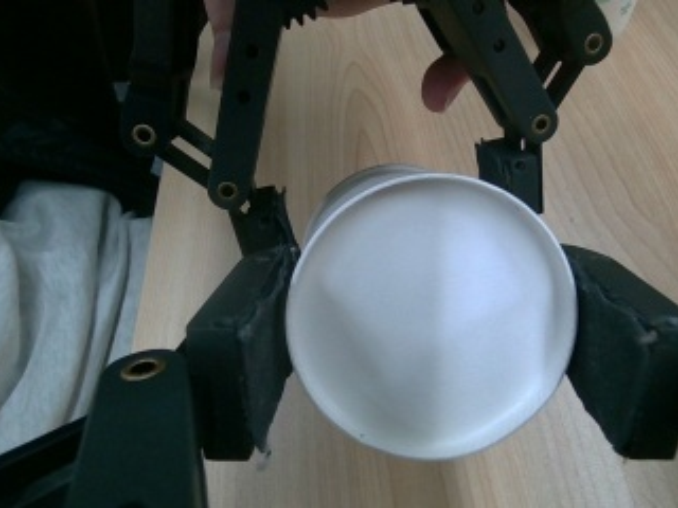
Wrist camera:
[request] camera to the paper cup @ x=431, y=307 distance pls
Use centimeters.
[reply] 8.3
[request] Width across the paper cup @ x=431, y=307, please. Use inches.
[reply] 2.0
